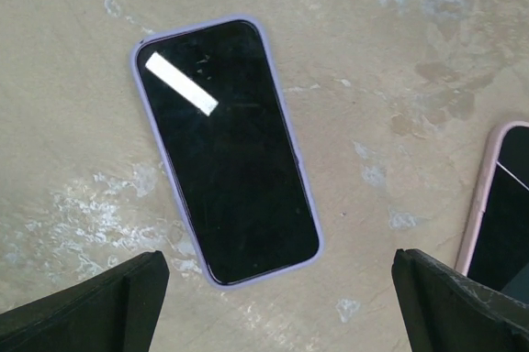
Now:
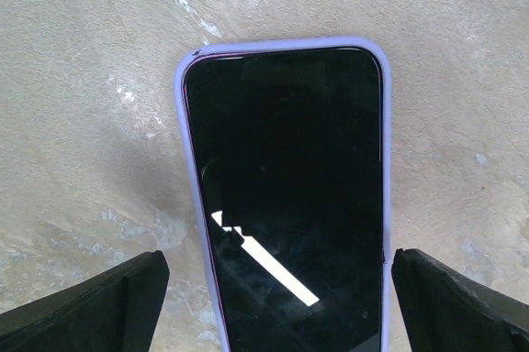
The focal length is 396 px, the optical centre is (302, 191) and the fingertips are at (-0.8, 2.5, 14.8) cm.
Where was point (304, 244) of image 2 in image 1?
[239, 165]
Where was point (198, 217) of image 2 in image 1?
[165, 164]
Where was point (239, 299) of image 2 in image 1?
[204, 217]
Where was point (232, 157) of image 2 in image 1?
[177, 107]
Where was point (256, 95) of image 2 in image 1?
[184, 62]
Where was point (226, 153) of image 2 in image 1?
[173, 108]
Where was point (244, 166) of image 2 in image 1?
[187, 112]
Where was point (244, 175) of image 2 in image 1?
[188, 118]
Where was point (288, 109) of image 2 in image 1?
[207, 67]
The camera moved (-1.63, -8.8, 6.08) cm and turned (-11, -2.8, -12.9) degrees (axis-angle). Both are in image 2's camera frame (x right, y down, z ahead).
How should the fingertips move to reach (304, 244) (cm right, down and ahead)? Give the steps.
Same point in image 1: (239, 165)
Lens distortion: small
Without the rotation = (239, 165) rotated by (11, 2.8, 12.9) degrees = (273, 76)
Parallax in y = 76 − 244 = -168 px
Pixels from centre = 76 − 191 = -115 px
Depth = (focal length × move down − pixels from centre × move ahead) ÷ parallax = (396 × (-8.8) − (-115) × 6.08) ÷ (-168) = (-3484.8 − (-699.2)) ÷ (-168) = -2785.6 ÷ (-168) = 16.6 cm
Right of the camera = (x − centre x) × depth ÷ focal length = (304 − 302) × 16.6 ÷ 396 = 0.1 cm
Down from the camera = (y − centre y) × depth ÷ focal length = (244 − 191) × 16.6 ÷ 396 = 2.2 cm
From the fingertips = (right, down, depth) − fingertips = (0.1, 2.2, 16.6) − (-0.8, 2.5, 14.8) = (0.9, -0.3, 1.8) cm
Is that point where the fingertips would close? maybe
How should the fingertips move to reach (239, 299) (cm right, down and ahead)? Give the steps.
Same point in image 1: (204, 217)
Lens distortion: small
Without the rotation = (204, 217) rotated by (11, 2.8, 12.9) degrees = (228, 121)
Parallax in y = 121 − 299 = -178 px
Pixels from centre = 121 − 191 = -70 px
Depth = (focal length × move down − pixels from centre × move ahead) ÷ parallax = (396 × (-8.8) − (-70) × 6.08) ÷ (-178) = (-3484.8 − (-425.6)) ÷ (-178) = -3059.2 ÷ (-178) = 17.2 cm
Right of the camera = (x − centre x) × depth ÷ focal length = (239 − 302) × 17.2 ÷ 396 = -2.7 cm
Down from the camera = (y − centre y) × depth ÷ focal length = (299 − 191) × 17.2 ÷ 396 = 4.7 cm
From the fingertips = (right, down, depth) − fingertips = (-2.7, 4.7, 17.2) − (-0.8, 2.5, 14.8) = (-1.9, 2.2, 2.4) cm
Is that point where the fingertips would close? no
